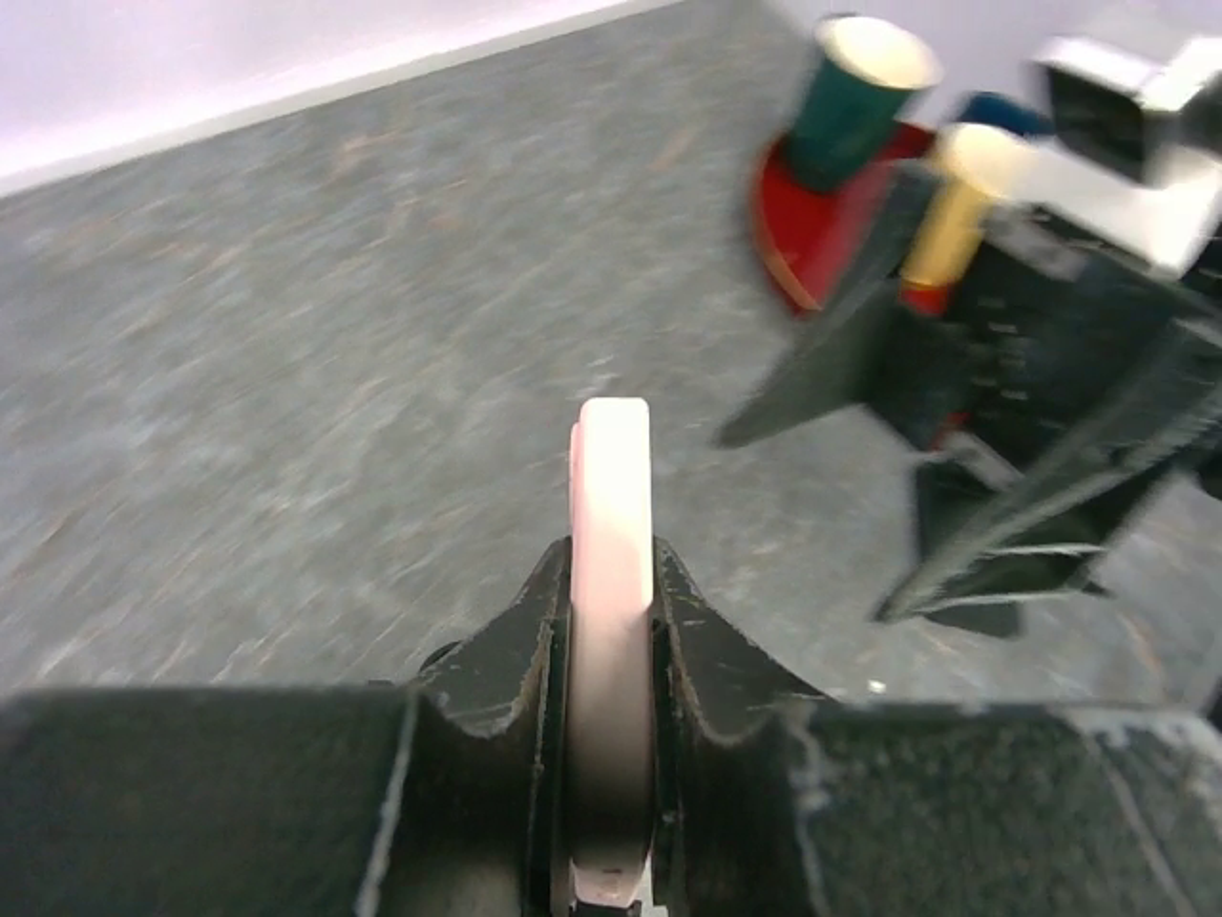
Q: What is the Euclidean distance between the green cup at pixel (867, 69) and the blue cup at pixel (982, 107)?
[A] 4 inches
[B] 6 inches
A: [B]
